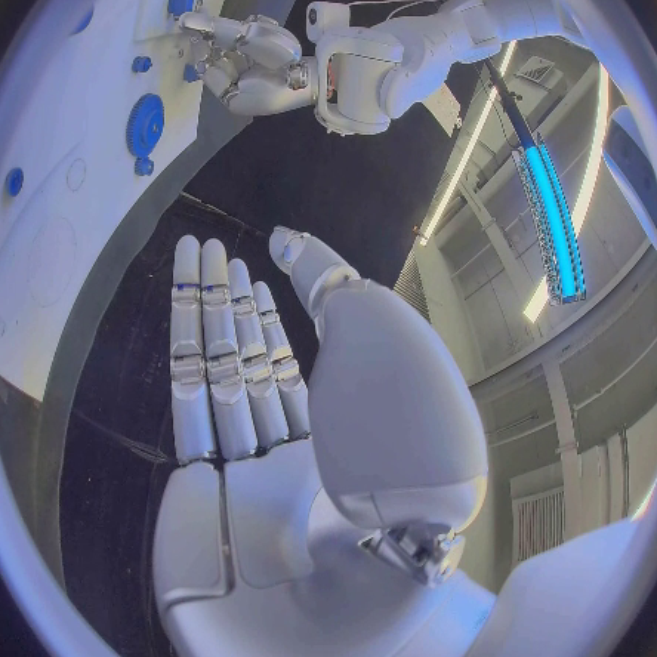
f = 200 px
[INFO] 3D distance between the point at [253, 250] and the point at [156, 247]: 17.3 inches
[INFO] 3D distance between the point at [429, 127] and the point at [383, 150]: 12.8 inches
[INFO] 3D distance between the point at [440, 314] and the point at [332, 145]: 63.0 inches
